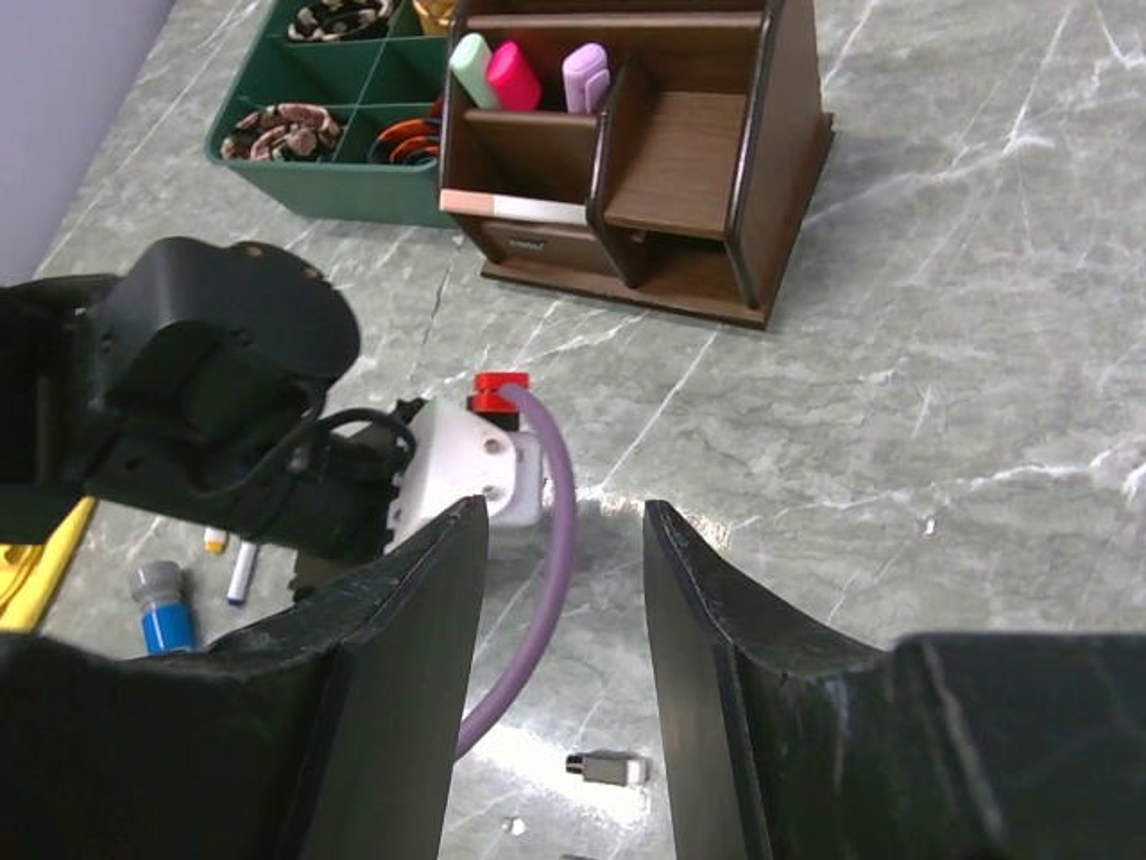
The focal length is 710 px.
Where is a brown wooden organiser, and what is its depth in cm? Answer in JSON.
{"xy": [693, 169], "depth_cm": 35.9}
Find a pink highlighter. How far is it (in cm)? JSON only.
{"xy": [511, 79], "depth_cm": 38.5}
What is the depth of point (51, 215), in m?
0.759
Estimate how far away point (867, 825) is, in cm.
3.9
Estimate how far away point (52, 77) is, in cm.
74.4
